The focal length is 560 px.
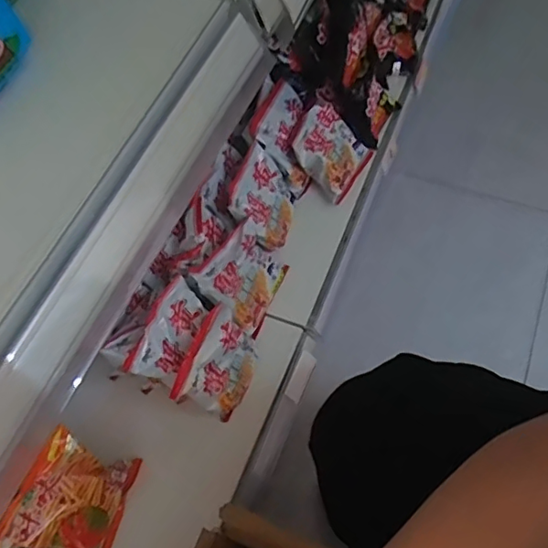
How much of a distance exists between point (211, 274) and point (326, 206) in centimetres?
26.2

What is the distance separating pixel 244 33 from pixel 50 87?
0.418 feet

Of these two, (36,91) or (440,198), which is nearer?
(36,91)

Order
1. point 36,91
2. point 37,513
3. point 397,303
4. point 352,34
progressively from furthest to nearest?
1. point 397,303
2. point 352,34
3. point 37,513
4. point 36,91

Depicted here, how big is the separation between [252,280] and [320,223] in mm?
211

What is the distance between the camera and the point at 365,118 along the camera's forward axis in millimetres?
924

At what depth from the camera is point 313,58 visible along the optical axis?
0.893 meters

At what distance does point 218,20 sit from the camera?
1.176ft

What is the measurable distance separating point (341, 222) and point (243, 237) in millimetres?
217

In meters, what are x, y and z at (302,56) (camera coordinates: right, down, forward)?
(0.045, -0.346, 0.900)

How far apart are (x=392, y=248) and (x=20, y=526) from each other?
2.295 ft

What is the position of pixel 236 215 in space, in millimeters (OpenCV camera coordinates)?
(-52, -81, 778)

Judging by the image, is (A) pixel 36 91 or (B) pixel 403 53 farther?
(B) pixel 403 53

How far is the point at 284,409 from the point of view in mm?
761

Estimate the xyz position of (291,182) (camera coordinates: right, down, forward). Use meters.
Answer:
(0.028, -0.145, 0.892)

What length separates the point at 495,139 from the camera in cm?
148.4

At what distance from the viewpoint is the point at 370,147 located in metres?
0.953

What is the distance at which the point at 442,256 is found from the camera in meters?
1.030

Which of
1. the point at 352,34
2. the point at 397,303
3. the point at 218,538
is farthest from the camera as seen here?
the point at 397,303

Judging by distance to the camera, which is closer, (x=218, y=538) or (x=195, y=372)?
(x=218, y=538)

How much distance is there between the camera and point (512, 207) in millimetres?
1084

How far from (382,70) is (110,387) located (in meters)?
0.724

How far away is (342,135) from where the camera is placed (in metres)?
0.901
